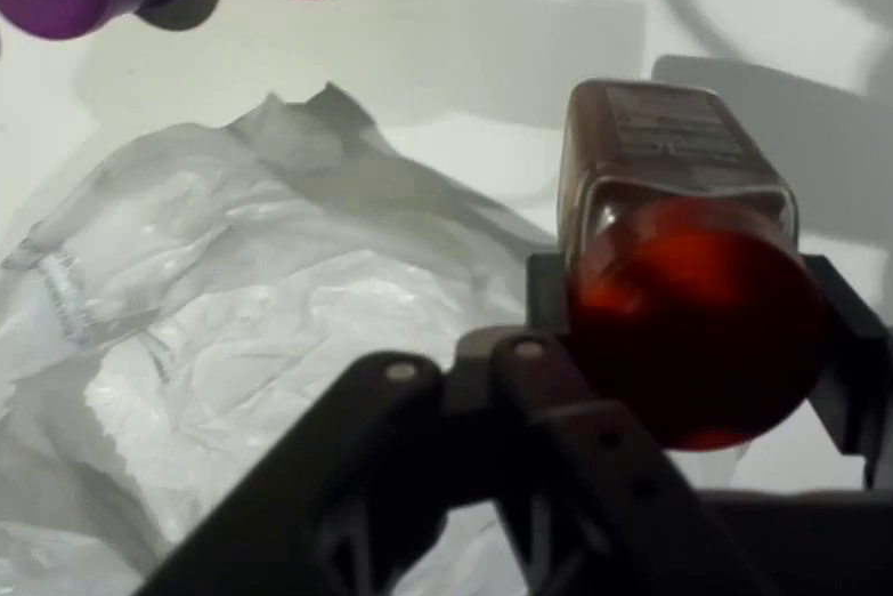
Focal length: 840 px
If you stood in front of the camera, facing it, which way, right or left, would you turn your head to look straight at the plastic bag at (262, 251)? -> right
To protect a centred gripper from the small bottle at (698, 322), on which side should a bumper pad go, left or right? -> right
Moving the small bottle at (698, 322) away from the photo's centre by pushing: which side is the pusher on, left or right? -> left
